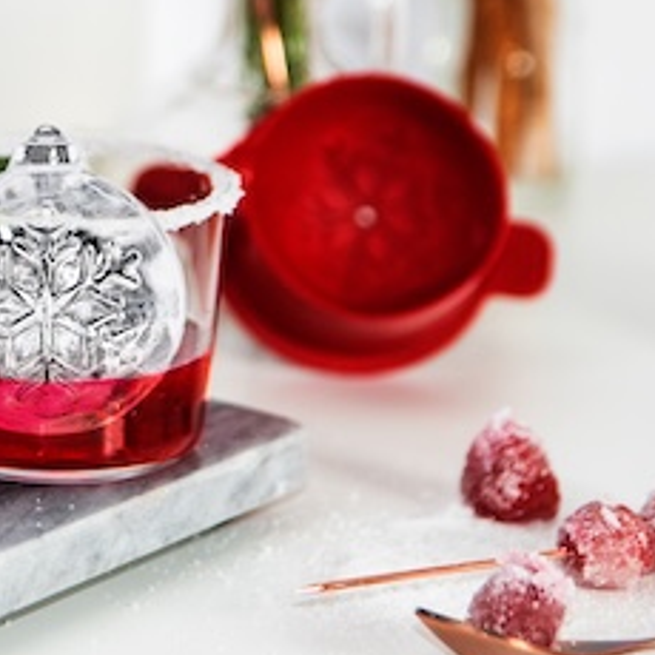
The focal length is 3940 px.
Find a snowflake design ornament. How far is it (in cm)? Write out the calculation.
Location: (49, 294)
Opposite edges: (46, 126), (49, 431)
Size in pixels = √((49 - 46)² + (431 - 126)²) = 305 px
Real size ≈ 7.5 cm
Distance from the camera = focal length · real size / size in pixels = 3940 · 7.5 / 305 = 96.9 cm
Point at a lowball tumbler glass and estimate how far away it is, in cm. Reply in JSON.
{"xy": [44, 303], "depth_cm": 96.3}
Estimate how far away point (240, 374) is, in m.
1.140
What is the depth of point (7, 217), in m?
0.966
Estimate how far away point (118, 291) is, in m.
0.968
